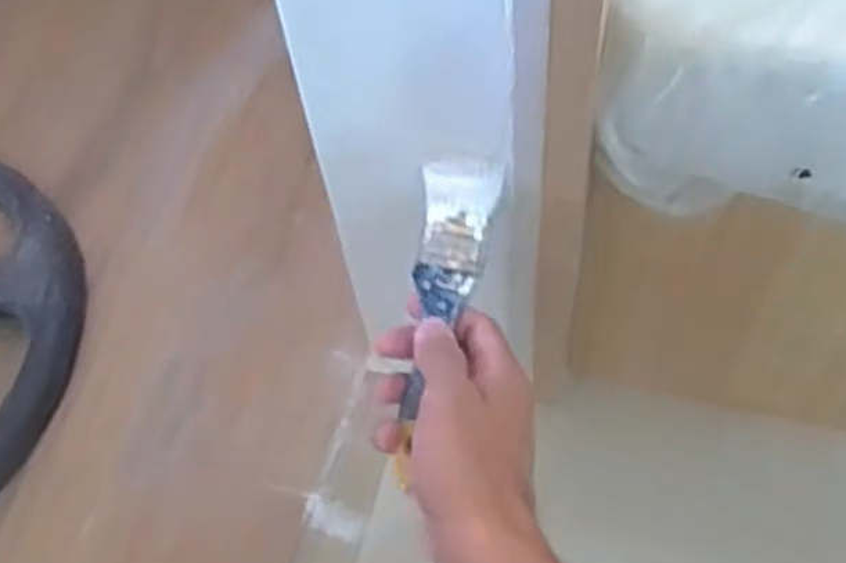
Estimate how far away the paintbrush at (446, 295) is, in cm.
49.6
